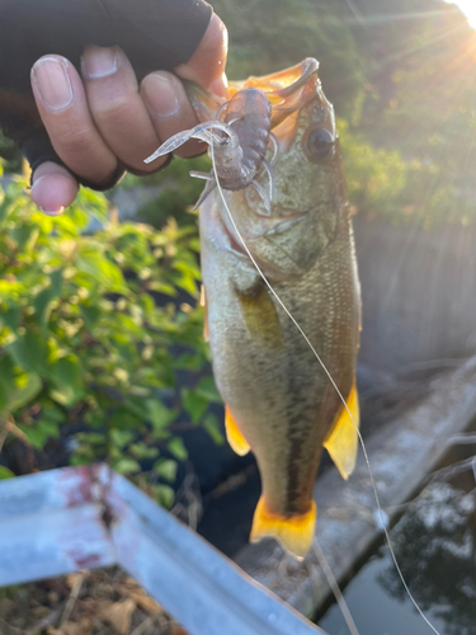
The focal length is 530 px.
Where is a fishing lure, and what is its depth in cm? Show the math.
Pixel: (234, 144)
Endpoints: (196, 207), (268, 102)
Size in pixels = √((268 − 196)² + (207 − 102)²) = 127 px
Physical size ≈ 6.5 cm
Depth = focal length × physical size ÷ size in pixels = 530 × 6.5 ÷ 127 = 27.1 cm
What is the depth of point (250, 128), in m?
0.270
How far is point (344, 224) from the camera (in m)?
0.376
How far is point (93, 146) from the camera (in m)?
0.360
